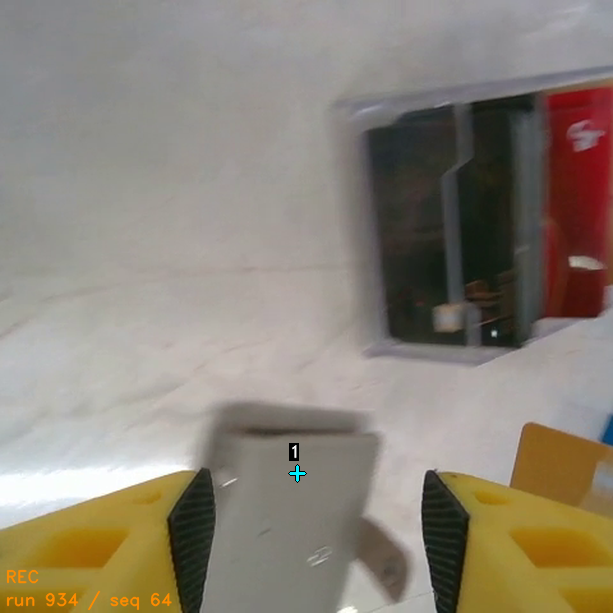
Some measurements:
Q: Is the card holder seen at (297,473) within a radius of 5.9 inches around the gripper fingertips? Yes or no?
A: Yes
